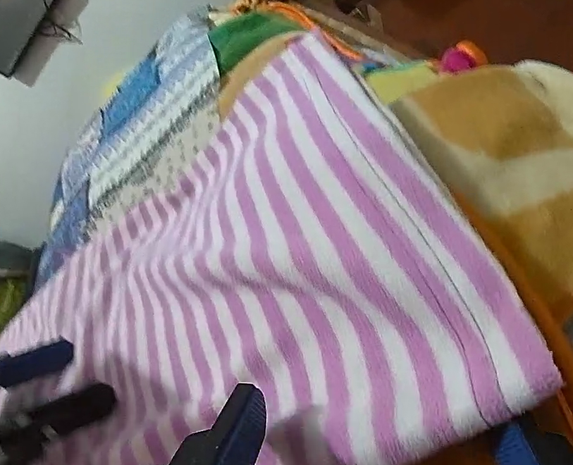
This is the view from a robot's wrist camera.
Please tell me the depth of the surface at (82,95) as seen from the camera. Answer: 160.0 cm
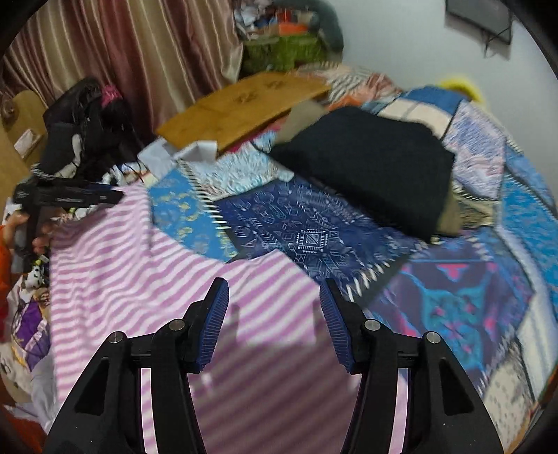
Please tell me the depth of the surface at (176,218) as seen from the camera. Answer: 23.8 cm
